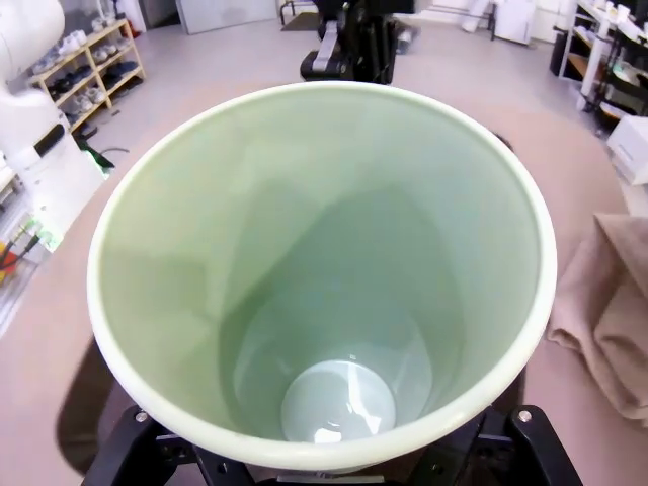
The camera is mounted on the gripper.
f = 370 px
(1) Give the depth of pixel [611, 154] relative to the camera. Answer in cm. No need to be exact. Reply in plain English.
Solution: Looking through the camera, pixel [611, 154] is about 165 centimeters away.
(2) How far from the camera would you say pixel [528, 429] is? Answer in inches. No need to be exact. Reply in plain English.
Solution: The camera sees pixel [528, 429] at a depth of 3 inches.
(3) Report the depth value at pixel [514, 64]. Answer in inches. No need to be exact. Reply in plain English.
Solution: In camera coordinates, pixel [514, 64] has a depth of 93 inches.
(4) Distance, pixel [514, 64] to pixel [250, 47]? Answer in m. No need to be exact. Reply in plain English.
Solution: distance from pixel [514, 64] to pixel [250, 47] is roughly 2.18 meters
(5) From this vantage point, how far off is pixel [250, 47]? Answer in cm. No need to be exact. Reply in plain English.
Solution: The camera sees pixel [250, 47] at a depth of 277 centimeters.
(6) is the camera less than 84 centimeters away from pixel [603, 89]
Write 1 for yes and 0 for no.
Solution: 0
